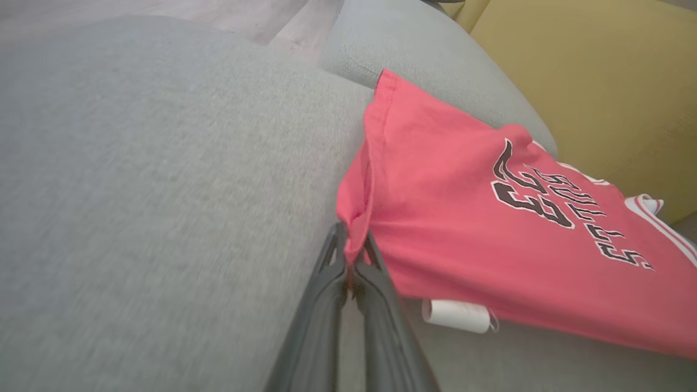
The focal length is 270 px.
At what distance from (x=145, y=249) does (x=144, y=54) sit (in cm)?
18.6

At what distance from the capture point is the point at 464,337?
0.136 metres

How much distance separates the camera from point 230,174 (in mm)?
150

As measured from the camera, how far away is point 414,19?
2.480ft

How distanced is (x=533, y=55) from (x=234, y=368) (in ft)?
3.630

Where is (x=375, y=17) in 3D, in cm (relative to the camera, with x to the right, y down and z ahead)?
(6.7, -47.2, 64.8)

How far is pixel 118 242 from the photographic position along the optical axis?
11.0 cm

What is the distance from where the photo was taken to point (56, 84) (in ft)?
0.511

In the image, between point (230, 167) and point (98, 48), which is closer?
point (230, 167)

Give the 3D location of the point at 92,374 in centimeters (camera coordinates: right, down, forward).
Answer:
(-8.5, 5.5, 8.3)

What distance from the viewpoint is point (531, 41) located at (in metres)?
0.850

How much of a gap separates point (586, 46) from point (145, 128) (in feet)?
3.161

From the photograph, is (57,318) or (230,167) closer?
(57,318)

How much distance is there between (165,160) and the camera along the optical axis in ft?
0.469

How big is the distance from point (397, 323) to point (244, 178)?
121 mm

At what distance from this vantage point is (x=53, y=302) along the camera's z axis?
0.090 metres

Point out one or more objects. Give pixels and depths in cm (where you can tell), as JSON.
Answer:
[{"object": "yellow backrest", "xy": [599, 76], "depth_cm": 59.3}, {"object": "red garment", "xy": [490, 245]}]

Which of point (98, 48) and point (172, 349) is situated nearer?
point (172, 349)
